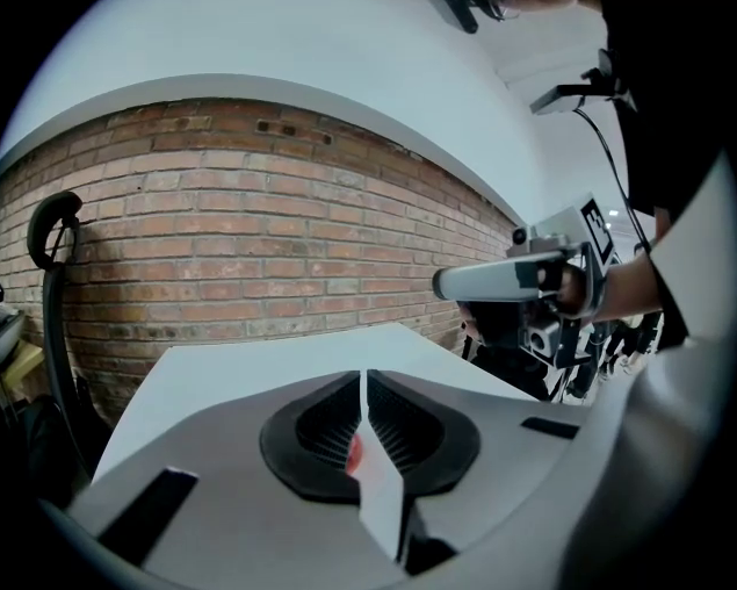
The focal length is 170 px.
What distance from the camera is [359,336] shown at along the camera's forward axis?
1.898ft

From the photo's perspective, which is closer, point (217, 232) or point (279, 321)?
point (217, 232)

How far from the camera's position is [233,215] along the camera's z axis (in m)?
0.358

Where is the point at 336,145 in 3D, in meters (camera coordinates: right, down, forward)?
(-0.100, -0.460, 0.436)

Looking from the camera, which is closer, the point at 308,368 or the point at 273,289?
the point at 308,368

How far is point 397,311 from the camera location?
28.14 inches

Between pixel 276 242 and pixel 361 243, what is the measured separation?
26.2cm

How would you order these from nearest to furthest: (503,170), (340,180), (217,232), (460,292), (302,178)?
(460,292) < (217,232) < (302,178) < (340,180) < (503,170)

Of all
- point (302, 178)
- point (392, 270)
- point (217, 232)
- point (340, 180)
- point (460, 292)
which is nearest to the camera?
point (460, 292)

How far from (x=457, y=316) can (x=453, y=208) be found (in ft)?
2.013

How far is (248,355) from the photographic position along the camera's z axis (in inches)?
15.40

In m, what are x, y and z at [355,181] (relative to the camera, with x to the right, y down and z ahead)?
(-0.040, -0.362, 0.500)

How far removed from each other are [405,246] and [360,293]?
25.8cm

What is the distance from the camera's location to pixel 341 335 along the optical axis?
573 mm

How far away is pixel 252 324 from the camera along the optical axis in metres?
0.443

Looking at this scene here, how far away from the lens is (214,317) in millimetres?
382

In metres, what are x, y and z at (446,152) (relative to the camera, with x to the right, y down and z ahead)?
(0.283, -0.514, 0.497)

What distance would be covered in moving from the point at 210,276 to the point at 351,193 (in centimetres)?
47.0

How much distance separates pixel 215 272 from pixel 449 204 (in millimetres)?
951

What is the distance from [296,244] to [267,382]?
14.12 inches

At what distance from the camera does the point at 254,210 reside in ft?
1.254

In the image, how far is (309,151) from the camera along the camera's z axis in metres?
0.405

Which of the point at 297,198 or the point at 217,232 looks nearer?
the point at 217,232
